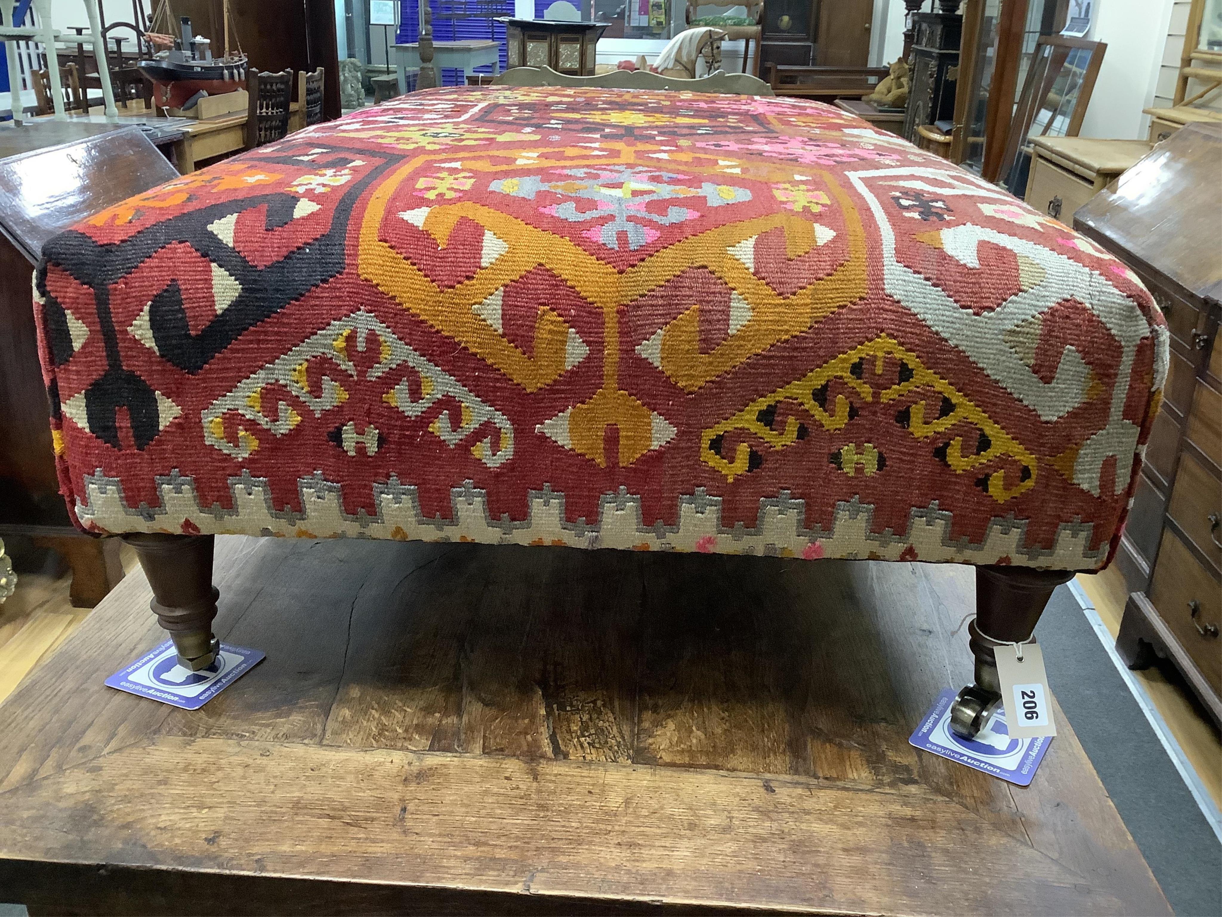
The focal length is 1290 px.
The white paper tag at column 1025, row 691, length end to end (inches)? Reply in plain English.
close to 2.8 inches
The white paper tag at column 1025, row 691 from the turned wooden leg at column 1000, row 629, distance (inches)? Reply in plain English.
About 2.0 inches, straight-line.
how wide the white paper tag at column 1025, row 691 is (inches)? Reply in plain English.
1.4 inches wide.
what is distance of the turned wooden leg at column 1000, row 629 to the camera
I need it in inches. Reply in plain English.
Depth: 38.5 inches.
